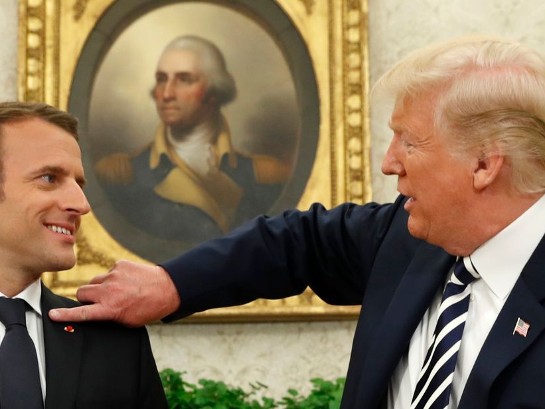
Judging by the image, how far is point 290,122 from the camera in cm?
393

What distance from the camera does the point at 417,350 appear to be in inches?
84.3

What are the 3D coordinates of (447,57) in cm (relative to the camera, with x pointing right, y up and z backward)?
(42, 35, -209)

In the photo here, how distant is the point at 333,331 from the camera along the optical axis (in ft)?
13.0

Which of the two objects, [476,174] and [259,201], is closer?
[476,174]

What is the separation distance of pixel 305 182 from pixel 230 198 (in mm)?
342

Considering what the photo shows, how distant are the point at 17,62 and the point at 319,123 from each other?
139 centimetres

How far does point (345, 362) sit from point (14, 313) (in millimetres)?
2140

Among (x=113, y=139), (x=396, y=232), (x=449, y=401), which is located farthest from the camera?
(x=113, y=139)

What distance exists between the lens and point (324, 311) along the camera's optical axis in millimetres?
3862

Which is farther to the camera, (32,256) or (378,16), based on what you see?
(378,16)

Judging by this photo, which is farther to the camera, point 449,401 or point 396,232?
point 396,232

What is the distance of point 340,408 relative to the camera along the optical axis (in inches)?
90.1

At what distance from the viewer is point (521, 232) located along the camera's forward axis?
203cm

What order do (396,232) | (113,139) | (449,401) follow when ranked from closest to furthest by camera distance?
(449,401) → (396,232) → (113,139)

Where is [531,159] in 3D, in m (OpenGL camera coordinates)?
(0.60, 0.11, -2.02)

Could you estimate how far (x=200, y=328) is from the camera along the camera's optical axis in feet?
12.8

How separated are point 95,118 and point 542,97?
7.74 ft

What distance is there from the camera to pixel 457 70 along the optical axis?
6.80ft

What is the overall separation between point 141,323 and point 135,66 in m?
1.87

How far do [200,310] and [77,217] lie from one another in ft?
1.57

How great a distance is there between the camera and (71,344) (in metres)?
2.18

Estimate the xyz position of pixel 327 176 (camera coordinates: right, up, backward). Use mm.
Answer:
(248, 127, -3898)
